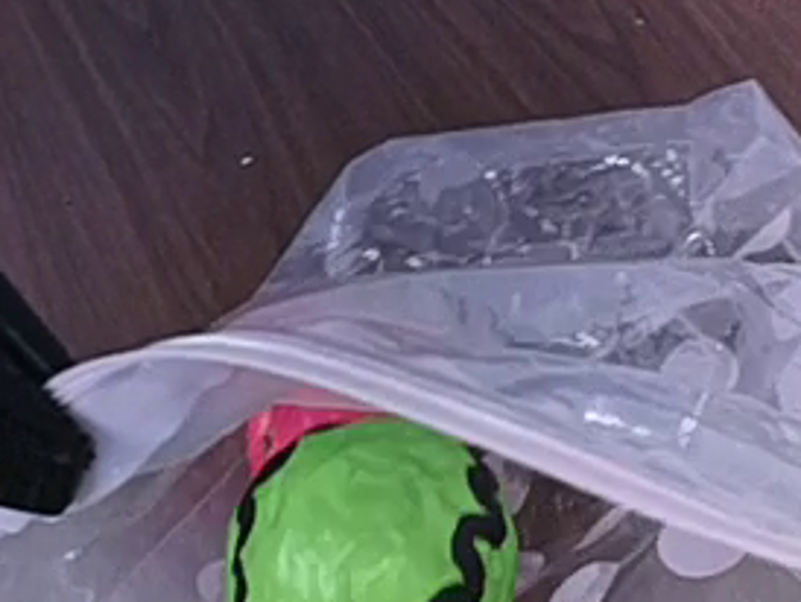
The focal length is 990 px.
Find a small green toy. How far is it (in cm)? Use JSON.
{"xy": [372, 553], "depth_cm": 23.3}
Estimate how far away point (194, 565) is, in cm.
35.8
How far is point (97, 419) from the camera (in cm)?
11.6
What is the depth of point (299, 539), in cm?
23.7
